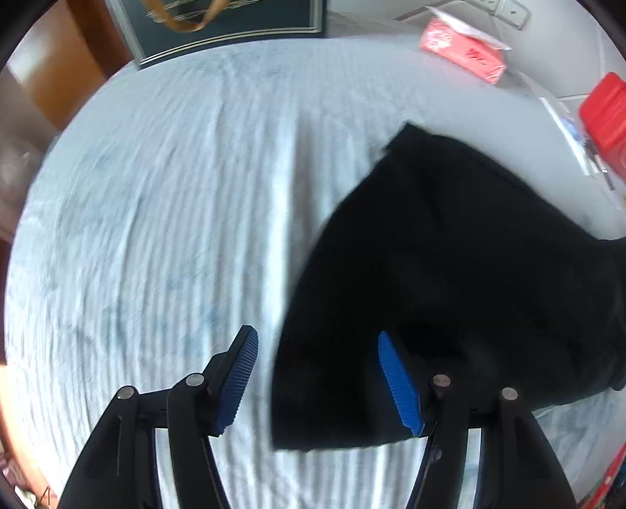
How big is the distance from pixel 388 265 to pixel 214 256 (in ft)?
0.34

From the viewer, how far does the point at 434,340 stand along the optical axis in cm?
12.6

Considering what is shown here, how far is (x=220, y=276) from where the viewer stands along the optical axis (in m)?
0.14

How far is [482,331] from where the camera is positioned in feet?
0.40

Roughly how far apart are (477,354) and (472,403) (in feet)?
0.26

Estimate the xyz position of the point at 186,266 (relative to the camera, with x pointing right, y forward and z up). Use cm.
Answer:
(-7.9, 14.2, -0.7)

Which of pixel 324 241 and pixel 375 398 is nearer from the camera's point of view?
pixel 375 398

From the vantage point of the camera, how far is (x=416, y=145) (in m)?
0.17

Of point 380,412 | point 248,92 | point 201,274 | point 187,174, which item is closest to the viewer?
point 380,412

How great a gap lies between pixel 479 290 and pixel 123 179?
0.948ft

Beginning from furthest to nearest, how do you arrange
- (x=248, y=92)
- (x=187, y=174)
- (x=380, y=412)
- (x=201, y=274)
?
(x=248, y=92)
(x=187, y=174)
(x=201, y=274)
(x=380, y=412)

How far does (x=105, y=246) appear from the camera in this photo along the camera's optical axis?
14.5 centimetres

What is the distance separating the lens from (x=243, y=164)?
16.4cm

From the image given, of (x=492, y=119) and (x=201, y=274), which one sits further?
(x=492, y=119)

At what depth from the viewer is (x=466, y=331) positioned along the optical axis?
12.5cm

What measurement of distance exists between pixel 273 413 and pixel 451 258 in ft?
0.47

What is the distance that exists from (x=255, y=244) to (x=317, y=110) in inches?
4.97

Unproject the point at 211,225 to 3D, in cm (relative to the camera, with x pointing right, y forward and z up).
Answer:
(-6.5, 15.0, 1.9)

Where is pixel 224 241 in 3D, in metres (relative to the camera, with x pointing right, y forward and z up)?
(-0.055, 0.147, 0.008)

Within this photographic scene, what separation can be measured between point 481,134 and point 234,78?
0.26 meters

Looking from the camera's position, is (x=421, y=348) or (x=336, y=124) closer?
(x=421, y=348)

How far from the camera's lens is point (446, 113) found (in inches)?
7.56

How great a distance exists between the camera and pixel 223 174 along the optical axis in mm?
162
